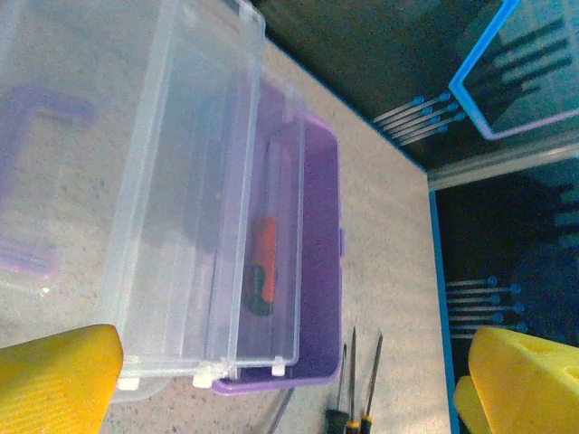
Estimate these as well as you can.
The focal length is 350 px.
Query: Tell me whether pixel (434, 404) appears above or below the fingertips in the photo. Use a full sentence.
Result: Pixel (434, 404) appears below the fingertips in the photo.
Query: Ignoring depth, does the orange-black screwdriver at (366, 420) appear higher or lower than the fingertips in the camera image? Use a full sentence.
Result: The orange-black screwdriver at (366, 420) is lower in the camera image.
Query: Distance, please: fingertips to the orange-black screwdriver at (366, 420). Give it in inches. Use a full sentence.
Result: The straight-line distance between the gripper tips and the orange-black screwdriver at (366, 420) is 16.8 inches.
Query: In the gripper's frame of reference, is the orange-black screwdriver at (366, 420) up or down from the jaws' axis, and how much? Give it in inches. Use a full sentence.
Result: For the arm to point straight at the orange-black screwdriver at (366, 420), its up/down shift in the gripper's frame is 14.2 inches down.
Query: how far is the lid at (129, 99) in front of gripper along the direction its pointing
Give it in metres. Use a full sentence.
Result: For the fingertips to be even with the lid at (129, 99), the arm must advance 0.245 metres.
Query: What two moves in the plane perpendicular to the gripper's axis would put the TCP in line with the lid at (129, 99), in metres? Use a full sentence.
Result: The sideways and vertical offset from the gripper's axis to the lid at (129, 99) is 0.144 metres left and 0.026 metres up.
